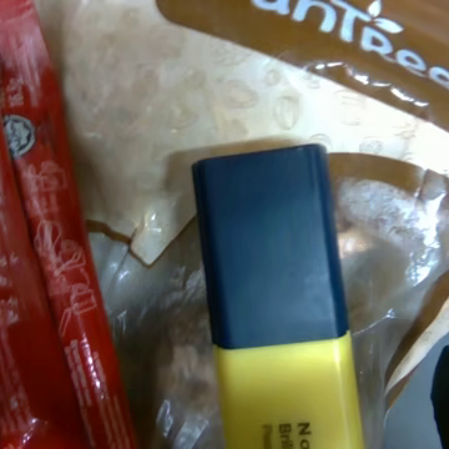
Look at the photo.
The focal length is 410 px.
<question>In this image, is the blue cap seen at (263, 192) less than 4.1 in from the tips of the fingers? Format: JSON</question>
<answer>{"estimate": true}</answer>
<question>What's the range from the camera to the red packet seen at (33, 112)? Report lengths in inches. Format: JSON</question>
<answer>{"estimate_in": 2.8}</answer>
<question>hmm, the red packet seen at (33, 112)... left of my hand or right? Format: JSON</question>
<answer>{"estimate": "left"}</answer>
